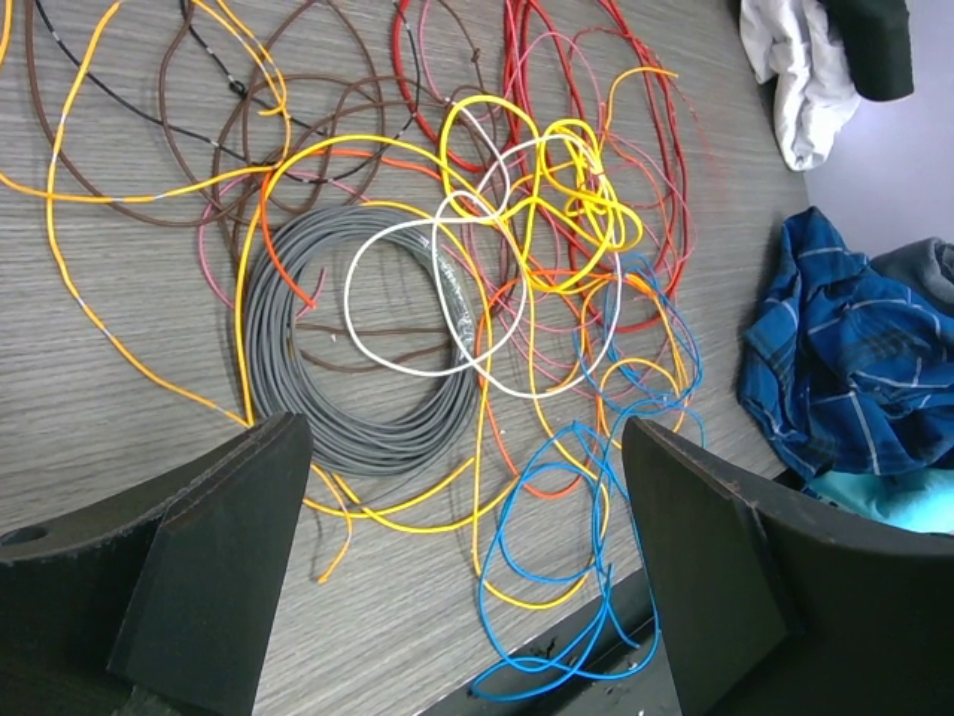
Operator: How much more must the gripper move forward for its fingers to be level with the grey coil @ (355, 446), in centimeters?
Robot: Roughly 4.9 centimeters ahead of the tips.
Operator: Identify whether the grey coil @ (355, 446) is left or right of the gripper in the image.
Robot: I'm going with left.
